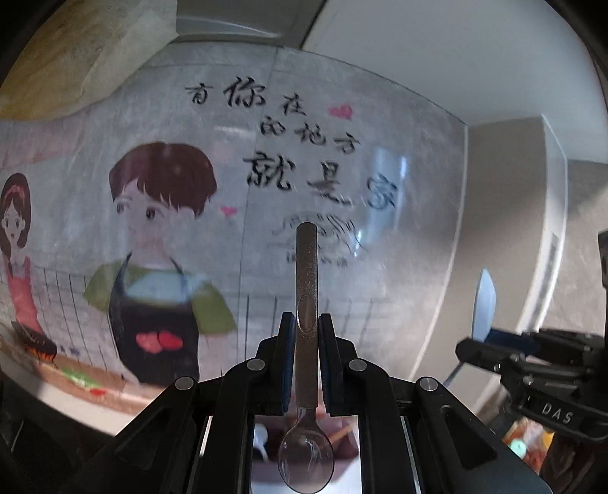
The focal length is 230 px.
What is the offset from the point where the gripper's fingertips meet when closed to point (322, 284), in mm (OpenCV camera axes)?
(27, 8, 220)

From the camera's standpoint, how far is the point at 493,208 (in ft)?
1.029

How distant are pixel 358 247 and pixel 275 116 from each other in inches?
8.95

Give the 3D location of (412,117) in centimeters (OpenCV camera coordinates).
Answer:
(18.4, -23.9, 31.9)

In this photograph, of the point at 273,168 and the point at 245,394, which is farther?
the point at 273,168

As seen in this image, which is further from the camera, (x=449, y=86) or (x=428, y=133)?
(x=428, y=133)

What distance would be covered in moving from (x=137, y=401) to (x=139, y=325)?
196 mm

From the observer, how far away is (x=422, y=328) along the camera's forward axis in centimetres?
44.0

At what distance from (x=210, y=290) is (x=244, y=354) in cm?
12.3

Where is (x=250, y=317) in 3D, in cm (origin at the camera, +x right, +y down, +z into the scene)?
(-8.0, 9.1, 33.4)

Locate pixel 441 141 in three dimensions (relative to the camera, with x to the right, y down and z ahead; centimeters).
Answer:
(25.5, -21.5, 34.4)

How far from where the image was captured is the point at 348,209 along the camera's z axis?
0.331 metres

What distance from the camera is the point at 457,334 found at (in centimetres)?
37.5

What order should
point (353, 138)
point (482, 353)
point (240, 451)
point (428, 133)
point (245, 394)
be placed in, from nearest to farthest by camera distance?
point (240, 451) < point (245, 394) < point (482, 353) < point (353, 138) < point (428, 133)

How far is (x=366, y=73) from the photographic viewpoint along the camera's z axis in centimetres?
28.2

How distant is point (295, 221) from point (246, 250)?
0.254 feet

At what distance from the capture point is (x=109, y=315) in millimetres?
272

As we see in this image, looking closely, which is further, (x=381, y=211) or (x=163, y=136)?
(x=381, y=211)

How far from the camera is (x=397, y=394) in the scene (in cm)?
6.6

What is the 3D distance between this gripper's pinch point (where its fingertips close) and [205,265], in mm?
217

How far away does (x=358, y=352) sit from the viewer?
406mm

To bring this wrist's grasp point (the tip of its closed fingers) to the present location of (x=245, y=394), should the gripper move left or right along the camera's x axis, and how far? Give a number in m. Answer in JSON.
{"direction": "left", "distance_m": 0.019}

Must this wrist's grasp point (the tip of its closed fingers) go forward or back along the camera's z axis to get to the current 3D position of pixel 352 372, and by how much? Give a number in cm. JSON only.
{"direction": "back", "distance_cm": 5.5}

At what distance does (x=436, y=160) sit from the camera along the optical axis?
1.150 feet

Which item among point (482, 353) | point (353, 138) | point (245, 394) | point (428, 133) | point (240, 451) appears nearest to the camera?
point (240, 451)

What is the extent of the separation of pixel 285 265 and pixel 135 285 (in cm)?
22.9

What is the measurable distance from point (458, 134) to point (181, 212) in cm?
51.7
